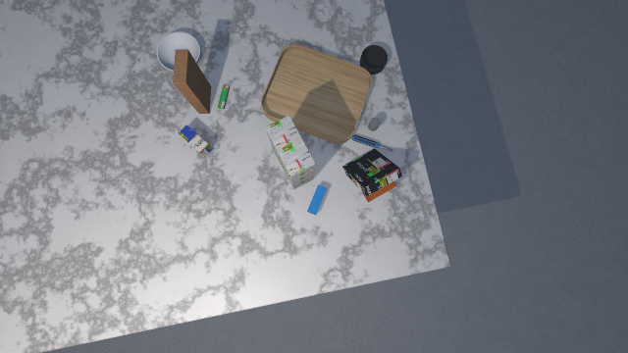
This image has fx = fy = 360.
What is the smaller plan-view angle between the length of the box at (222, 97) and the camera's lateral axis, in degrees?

79

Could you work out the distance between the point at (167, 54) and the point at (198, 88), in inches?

8

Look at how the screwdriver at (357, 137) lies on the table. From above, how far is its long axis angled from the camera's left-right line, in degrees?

19

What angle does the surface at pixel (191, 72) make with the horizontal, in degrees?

90

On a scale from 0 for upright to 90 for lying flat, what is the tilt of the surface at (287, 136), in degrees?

90

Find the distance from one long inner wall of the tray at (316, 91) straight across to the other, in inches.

8

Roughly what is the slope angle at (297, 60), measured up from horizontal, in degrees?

0

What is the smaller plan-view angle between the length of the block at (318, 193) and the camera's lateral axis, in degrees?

67

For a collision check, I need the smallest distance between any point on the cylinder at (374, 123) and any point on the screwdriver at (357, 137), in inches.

1

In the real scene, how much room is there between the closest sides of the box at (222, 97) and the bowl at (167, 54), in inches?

3

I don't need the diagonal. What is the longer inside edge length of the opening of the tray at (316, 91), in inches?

9

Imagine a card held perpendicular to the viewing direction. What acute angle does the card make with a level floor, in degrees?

10

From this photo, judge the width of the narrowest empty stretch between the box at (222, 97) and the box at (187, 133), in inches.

3

